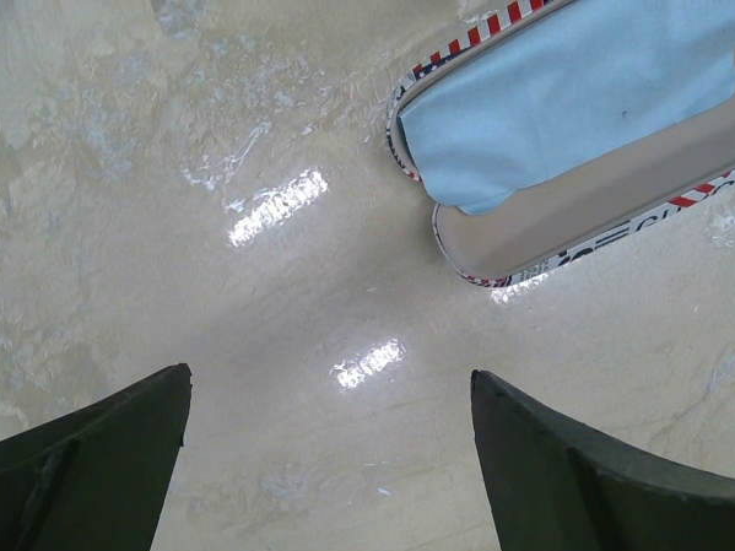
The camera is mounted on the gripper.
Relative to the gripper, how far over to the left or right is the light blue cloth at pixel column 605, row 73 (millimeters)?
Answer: Right: 114 millimetres.
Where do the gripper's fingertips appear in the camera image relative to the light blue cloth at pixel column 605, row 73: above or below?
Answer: Below.
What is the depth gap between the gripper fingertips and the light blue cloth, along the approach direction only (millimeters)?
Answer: About 121 millimetres.
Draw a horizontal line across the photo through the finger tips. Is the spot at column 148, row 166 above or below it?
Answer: Above.
